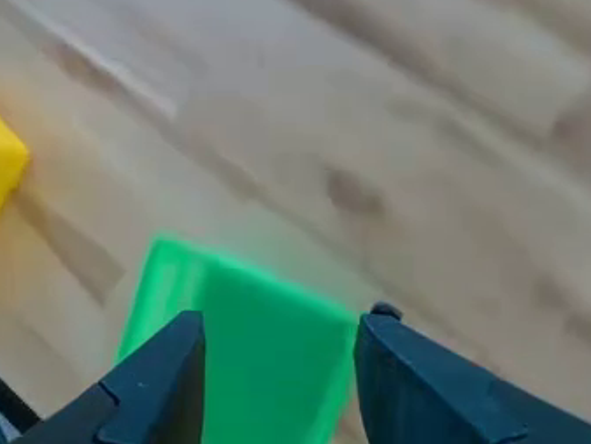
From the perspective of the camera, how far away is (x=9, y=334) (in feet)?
1.22

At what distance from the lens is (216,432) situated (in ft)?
1.06

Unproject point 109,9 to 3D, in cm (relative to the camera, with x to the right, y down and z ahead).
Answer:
(-11.1, -12.6, 32.9)

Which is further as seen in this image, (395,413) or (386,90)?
(386,90)

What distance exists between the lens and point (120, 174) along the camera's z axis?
0.34 m

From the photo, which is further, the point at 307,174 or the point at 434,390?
the point at 307,174

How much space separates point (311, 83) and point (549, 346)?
0.562ft

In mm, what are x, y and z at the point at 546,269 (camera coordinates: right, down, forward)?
(114, 22, 276)

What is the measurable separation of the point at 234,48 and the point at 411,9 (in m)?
0.09

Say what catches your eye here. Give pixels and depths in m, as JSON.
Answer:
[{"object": "loose green basket", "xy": [246, 383], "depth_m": 0.318}]

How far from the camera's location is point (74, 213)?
348 mm

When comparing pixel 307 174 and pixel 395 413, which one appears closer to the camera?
pixel 395 413

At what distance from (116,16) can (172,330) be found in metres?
0.29

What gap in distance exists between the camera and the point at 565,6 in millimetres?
265

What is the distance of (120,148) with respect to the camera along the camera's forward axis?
33.4 cm

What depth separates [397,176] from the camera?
0.29 meters

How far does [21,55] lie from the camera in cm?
35.1

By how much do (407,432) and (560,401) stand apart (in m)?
0.23
